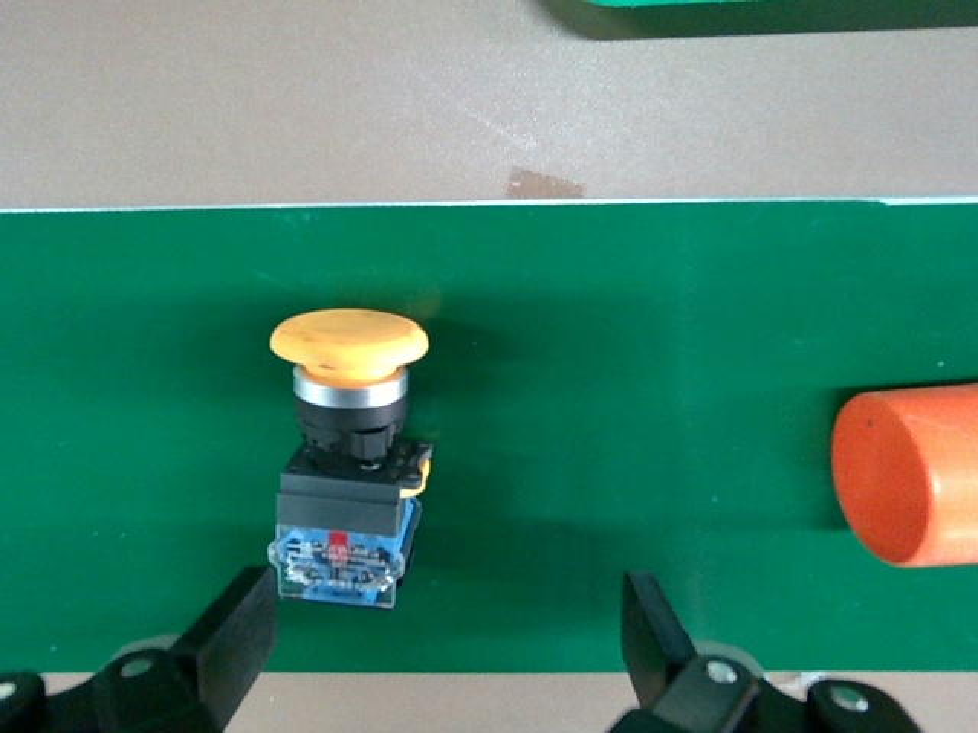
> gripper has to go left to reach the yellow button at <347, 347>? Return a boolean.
true
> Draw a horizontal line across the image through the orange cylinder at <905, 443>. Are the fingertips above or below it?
below
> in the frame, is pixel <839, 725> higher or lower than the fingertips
lower
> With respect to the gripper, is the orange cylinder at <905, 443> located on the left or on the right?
right
